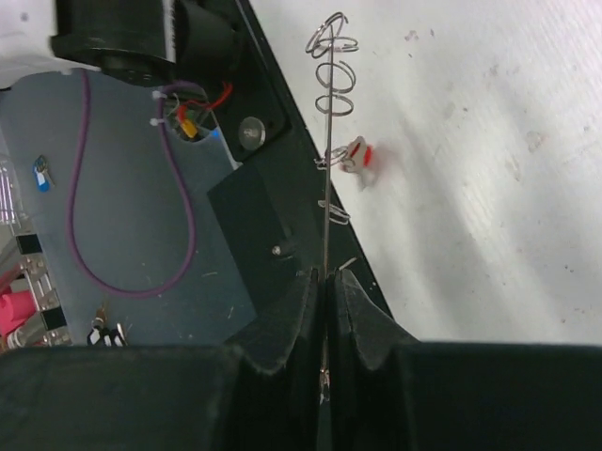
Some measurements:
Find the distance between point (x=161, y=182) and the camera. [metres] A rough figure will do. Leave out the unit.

0.47

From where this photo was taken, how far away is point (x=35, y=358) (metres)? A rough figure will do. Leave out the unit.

0.03

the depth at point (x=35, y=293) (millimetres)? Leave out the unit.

679

